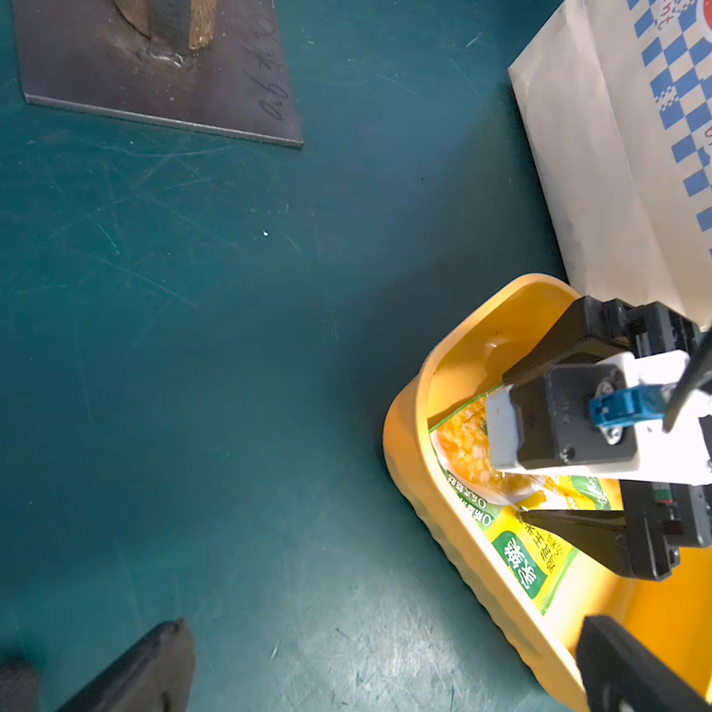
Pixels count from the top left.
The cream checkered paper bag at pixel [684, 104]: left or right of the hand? right
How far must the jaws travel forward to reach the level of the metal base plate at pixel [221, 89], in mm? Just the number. 225
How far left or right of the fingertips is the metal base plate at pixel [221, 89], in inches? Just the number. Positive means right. -4
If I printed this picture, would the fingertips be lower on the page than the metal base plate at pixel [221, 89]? yes
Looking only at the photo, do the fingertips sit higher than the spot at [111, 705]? yes
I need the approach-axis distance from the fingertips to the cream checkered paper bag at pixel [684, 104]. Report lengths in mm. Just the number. 265
